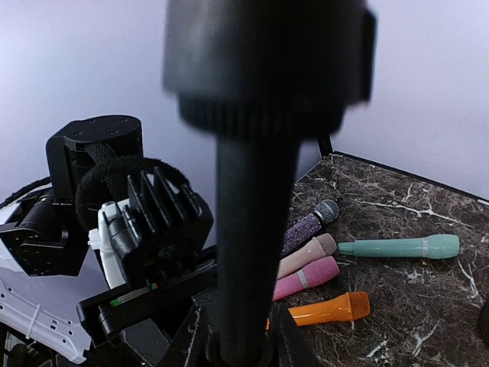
Looking from the camera, should the label 'the black pole at x=255, y=172 is on the left of the mint-green microphone at x=437, y=246' be rejected?
A. no
B. yes
A
If each half of the frame held a separate inventory, which half's inventory, left or right, would contain the mint-green microphone at x=437, y=246?
A. left
B. right
B
If the picture were flipped upside down, would the black pole at x=255, y=172 be above the mint-green microphone at x=437, y=246?
A. no
B. yes
A
